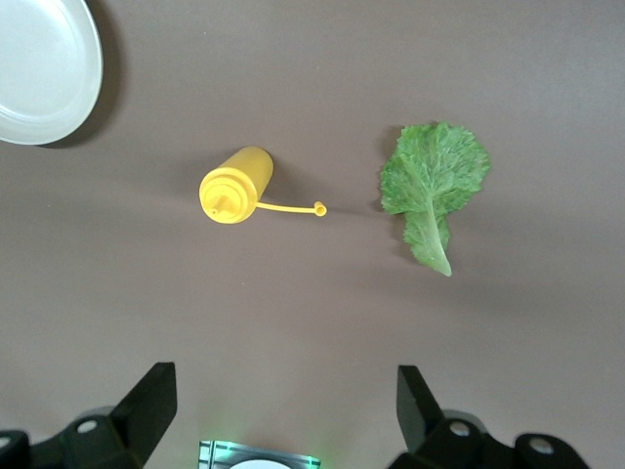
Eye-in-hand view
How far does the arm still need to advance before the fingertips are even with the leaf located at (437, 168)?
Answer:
The along-axis distance from the fingertips to the leaf located at (437, 168) works out to 0.265 m.
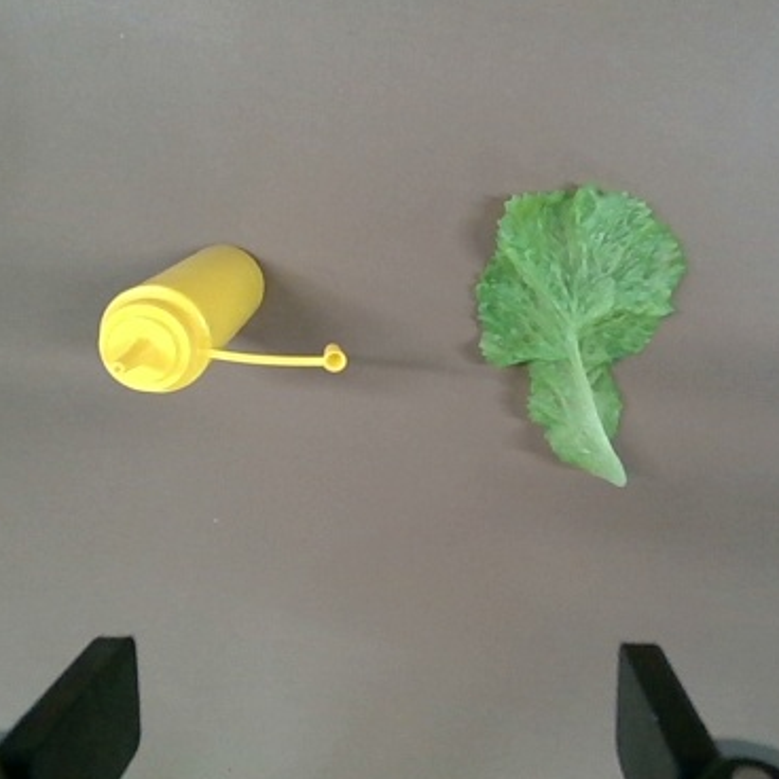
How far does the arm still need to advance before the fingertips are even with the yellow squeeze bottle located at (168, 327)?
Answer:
The along-axis distance from the fingertips to the yellow squeeze bottle located at (168, 327) works out to 0.184 m.
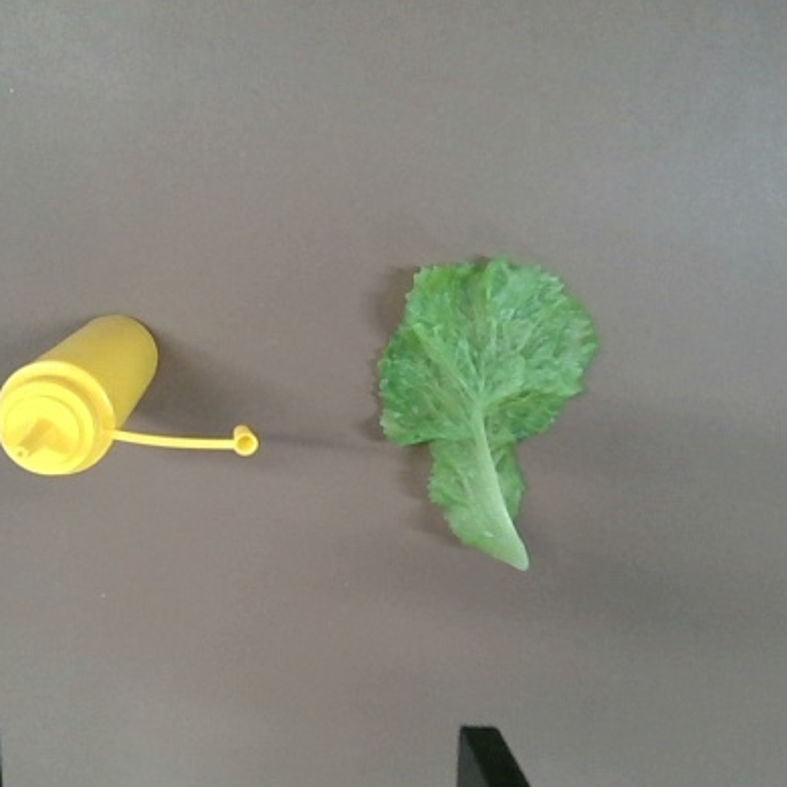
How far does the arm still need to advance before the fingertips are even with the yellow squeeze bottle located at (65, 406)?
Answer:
The along-axis distance from the fingertips to the yellow squeeze bottle located at (65, 406) works out to 0.145 m.
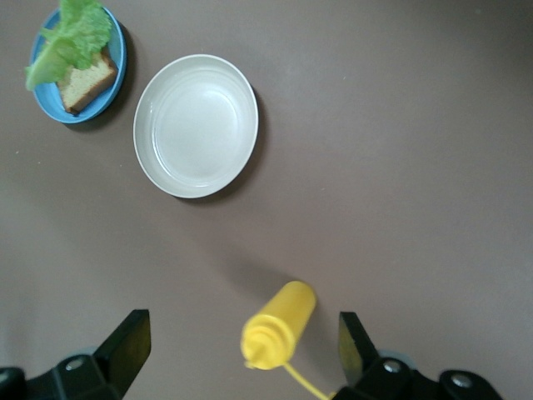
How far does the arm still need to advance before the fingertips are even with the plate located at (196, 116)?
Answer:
The along-axis distance from the fingertips to the plate located at (196, 116) works out to 0.321 m.
